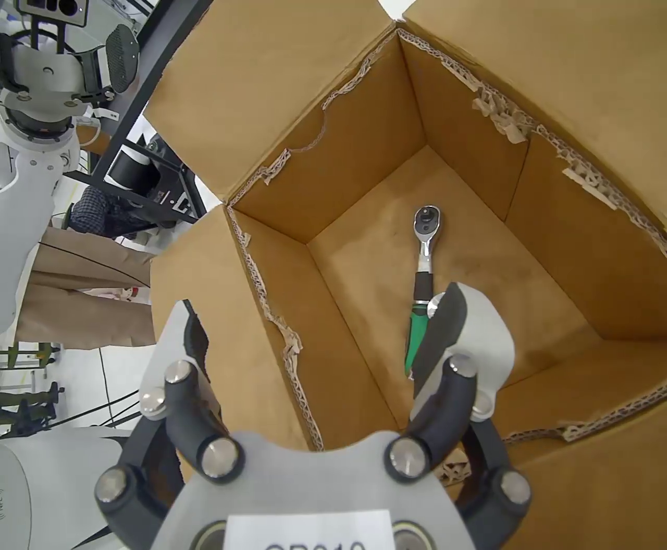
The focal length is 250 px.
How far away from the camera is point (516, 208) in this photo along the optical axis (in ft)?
0.76

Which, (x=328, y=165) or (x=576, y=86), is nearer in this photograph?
(x=576, y=86)

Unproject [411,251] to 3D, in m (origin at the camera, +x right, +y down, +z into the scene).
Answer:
(0.109, -0.032, 0.325)

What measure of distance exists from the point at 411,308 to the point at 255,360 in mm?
197

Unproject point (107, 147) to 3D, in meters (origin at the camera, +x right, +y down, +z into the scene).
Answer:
(-0.507, -0.304, 0.550)

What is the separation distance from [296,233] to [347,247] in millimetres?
78

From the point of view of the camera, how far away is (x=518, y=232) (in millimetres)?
258

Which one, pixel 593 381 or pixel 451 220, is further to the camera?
pixel 451 220

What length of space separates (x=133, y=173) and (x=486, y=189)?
1.34m

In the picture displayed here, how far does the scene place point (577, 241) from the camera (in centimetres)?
17.4

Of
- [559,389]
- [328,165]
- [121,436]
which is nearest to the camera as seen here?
[559,389]

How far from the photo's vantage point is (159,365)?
8.7cm

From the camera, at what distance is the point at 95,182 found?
585mm

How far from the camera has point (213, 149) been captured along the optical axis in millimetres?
266

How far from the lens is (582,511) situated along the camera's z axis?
0.12 meters

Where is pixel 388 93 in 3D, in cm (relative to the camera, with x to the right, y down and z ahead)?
(6.4, -19.3, 25.3)

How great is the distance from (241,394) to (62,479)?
0.37 meters

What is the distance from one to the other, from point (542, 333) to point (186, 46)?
0.46 m

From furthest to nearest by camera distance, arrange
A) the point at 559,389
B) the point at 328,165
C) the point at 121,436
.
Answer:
1. the point at 121,436
2. the point at 328,165
3. the point at 559,389

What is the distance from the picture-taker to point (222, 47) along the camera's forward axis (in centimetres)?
23.3

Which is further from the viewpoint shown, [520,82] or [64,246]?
[64,246]

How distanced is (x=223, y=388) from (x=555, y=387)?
0.893 feet

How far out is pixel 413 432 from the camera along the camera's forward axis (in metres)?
0.07
